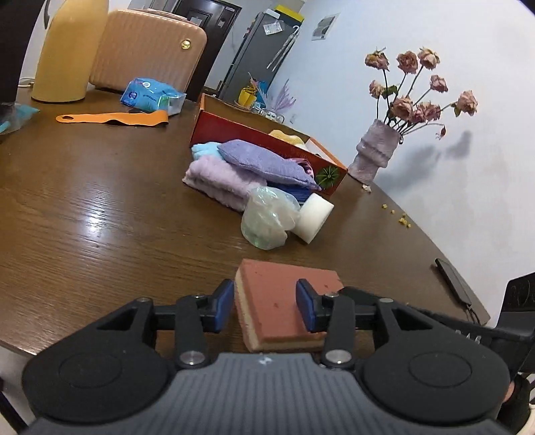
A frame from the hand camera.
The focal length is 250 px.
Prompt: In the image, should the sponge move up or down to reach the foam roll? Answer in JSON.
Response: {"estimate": "up"}

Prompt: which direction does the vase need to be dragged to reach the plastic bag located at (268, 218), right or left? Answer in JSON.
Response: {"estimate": "left"}

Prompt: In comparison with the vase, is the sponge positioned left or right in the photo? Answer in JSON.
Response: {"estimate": "left"}

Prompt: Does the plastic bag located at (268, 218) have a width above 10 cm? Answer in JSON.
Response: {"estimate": false}

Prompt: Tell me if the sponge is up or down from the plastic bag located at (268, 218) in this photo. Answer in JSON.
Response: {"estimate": "down"}

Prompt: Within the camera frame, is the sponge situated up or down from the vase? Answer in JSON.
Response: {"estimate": "down"}

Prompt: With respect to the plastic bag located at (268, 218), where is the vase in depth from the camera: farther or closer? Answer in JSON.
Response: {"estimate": "farther"}

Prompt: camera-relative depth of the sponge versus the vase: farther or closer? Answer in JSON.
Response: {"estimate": "closer"}

